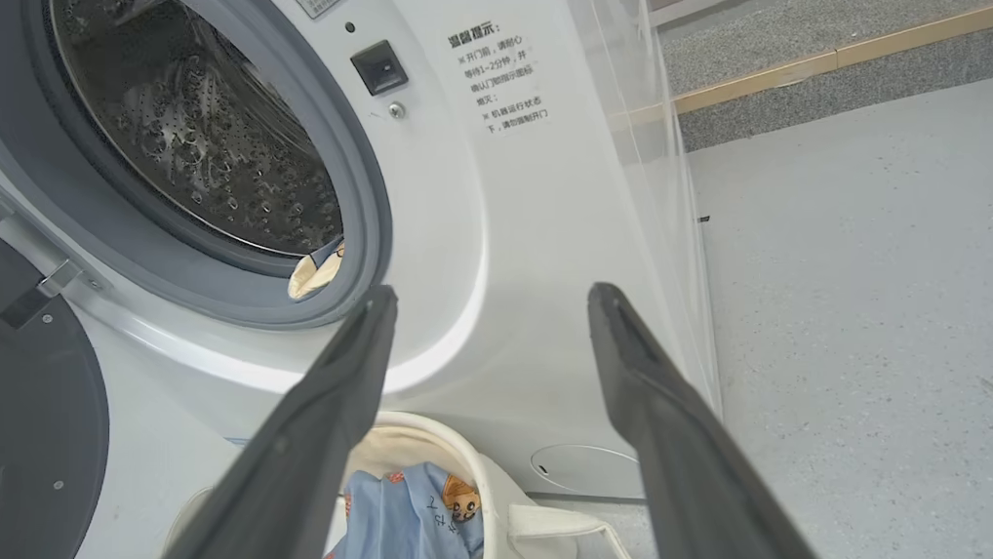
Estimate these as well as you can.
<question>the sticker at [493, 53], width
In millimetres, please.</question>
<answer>Probably around 33 millimetres.</answer>
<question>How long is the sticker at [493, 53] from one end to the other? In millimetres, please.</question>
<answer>Looks like 49 millimetres.</answer>
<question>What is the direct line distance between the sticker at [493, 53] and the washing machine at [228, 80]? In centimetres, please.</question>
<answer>roughly 56.0 centimetres</answer>
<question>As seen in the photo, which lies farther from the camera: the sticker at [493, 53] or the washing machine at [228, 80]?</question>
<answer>The washing machine is the more distant one.</answer>
